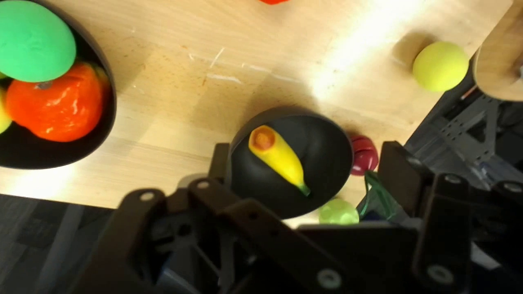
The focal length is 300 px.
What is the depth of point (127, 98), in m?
0.35
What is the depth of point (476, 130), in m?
1.47
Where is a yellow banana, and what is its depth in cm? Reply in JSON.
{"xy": [281, 157], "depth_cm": 36.4}
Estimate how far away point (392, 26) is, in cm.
36.4
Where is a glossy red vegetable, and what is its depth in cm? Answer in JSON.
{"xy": [55, 104], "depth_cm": 26.6}
